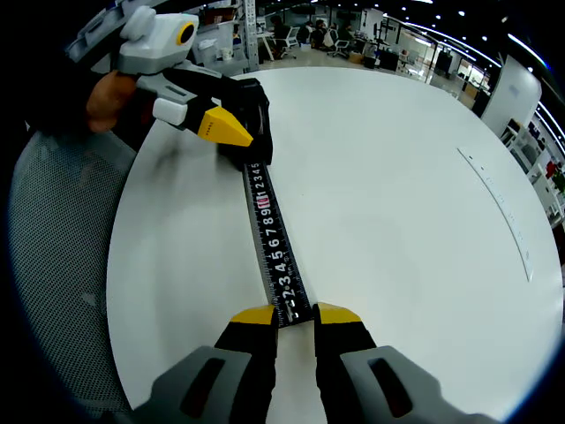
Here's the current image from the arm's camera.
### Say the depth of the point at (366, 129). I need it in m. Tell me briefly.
The distance from the camera to the point at (366, 129) is 0.241m.

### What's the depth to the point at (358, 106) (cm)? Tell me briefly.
The z-distance from the camera to the point at (358, 106) is 28.4cm.

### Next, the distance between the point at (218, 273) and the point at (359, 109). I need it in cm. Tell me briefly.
The estimated distance from the point at (359, 109) to the point at (218, 273) is 33.2cm.

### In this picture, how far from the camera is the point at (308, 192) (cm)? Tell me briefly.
Relative to the camera, the point at (308, 192) sits at a depth of 18.0cm.

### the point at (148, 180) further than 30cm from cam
no

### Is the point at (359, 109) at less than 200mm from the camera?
no

